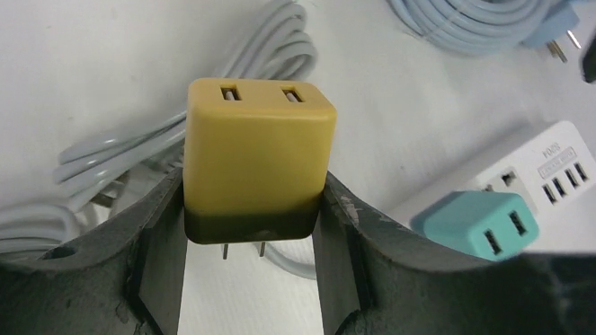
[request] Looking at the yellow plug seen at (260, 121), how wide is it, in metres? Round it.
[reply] roughly 0.04 metres
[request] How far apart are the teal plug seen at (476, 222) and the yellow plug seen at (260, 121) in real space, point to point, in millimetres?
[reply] Around 140 millimetres.
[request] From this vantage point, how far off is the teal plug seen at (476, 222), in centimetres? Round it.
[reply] It's 18 centimetres away.
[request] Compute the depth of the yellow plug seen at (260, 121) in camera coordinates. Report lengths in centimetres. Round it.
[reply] I'd estimate 10 centimetres.
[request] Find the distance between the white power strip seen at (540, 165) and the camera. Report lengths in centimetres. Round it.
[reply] That's 25 centimetres.
